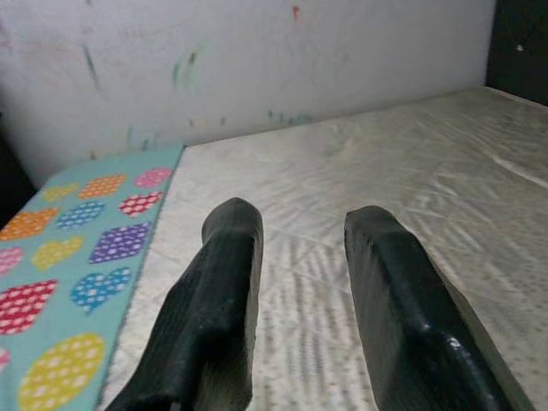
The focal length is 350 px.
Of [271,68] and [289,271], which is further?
[271,68]

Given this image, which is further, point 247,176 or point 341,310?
point 247,176

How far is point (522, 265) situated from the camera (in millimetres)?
576

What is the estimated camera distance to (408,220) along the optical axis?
72.1cm

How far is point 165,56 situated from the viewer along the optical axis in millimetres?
1165

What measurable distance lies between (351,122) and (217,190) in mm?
564

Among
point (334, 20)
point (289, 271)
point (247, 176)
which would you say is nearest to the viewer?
point (289, 271)

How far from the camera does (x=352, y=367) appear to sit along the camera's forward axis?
471mm

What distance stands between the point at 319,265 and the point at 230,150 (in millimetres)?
658

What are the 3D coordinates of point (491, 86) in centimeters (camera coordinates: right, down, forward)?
(77.7, -41.5, 126.0)

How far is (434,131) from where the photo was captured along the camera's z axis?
1054 mm

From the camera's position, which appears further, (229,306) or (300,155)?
(300,155)

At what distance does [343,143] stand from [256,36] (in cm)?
46.3

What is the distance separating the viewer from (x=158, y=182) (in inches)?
41.64

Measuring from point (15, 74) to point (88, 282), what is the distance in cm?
84.6

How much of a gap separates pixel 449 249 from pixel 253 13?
93.5cm

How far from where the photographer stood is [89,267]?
0.768 meters

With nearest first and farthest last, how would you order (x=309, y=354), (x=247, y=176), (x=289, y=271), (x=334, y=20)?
1. (x=309, y=354)
2. (x=289, y=271)
3. (x=247, y=176)
4. (x=334, y=20)

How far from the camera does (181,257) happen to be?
29.44 inches

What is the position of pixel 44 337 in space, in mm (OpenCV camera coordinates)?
(-406, 240, 618)

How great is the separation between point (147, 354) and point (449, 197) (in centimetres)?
82.0

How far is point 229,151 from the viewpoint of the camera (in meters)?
1.181

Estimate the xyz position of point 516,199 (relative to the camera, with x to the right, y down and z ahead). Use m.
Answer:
(0.502, -0.005, 0.727)
